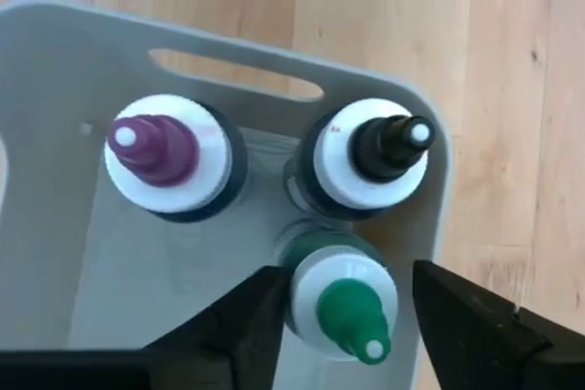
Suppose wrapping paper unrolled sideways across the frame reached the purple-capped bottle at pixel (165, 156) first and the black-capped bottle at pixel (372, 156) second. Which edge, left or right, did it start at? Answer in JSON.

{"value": "left"}

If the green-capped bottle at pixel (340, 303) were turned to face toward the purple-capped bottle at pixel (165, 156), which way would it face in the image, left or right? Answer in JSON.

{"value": "left"}

